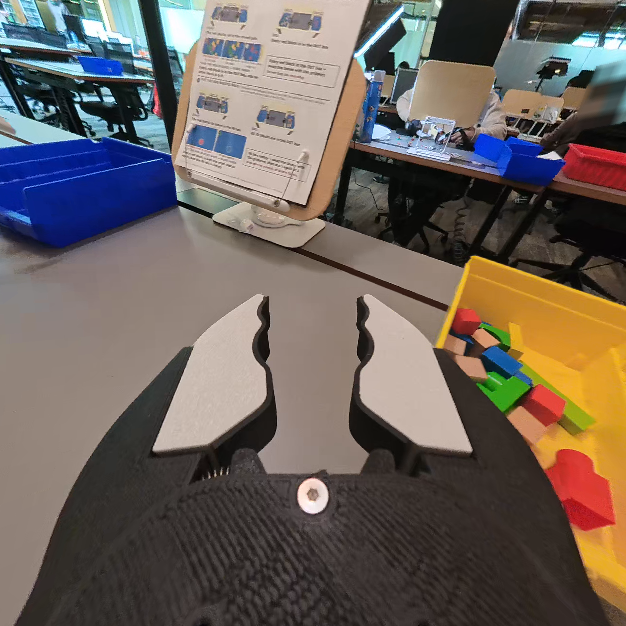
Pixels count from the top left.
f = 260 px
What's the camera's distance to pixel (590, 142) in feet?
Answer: about 6.4 ft
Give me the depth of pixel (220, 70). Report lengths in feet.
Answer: about 1.5 ft
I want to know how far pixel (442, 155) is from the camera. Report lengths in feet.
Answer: about 4.7 ft
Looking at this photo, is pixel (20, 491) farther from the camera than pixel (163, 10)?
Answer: no
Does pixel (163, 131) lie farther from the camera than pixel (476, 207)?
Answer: yes
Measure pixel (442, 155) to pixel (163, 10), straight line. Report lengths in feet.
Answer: about 21.1 ft
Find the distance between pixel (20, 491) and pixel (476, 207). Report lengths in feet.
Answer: about 13.1 ft
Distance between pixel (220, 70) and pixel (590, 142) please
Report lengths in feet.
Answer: about 9.3 ft
